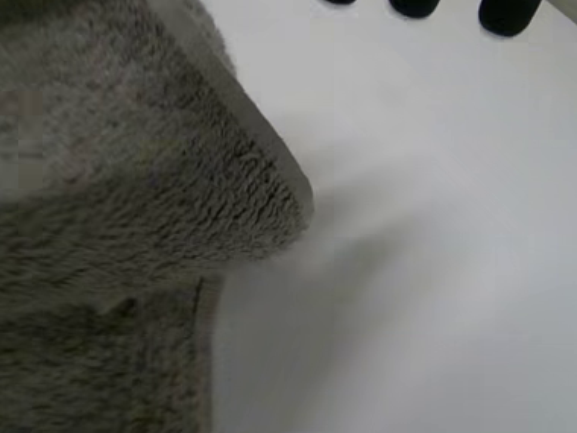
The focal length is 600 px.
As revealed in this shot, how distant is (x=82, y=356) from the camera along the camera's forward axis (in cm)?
16.2

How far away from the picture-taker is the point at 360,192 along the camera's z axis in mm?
267

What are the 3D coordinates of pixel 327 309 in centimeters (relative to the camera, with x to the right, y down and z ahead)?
(1.3, 3.3, 21.6)

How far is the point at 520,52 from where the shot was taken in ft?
1.519

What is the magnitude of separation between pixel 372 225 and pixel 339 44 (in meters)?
0.134

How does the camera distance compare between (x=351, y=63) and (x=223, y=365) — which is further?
(x=351, y=63)

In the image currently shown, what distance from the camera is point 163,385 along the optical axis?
16.8cm

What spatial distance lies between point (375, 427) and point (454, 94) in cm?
23.2

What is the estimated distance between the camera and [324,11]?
1.185 ft

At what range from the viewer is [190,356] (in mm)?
178

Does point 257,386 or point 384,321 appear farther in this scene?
point 384,321

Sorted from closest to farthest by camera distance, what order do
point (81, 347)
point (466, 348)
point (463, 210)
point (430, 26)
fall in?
point (81, 347), point (466, 348), point (463, 210), point (430, 26)

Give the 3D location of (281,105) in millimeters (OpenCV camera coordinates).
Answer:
(-4, -52, 282)

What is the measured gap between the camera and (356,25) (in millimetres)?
369

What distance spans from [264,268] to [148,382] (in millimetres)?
64

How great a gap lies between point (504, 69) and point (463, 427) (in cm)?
29.2

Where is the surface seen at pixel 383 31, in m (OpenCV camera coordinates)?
(0.059, -0.116, 0.378)

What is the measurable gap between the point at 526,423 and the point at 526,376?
0.021 meters

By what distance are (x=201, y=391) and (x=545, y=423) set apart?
0.134 meters

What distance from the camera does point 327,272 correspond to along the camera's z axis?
228mm

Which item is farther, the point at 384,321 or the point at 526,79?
the point at 526,79

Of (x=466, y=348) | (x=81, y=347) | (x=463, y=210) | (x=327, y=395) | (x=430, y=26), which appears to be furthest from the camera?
(x=430, y=26)

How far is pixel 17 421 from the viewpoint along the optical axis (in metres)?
0.145
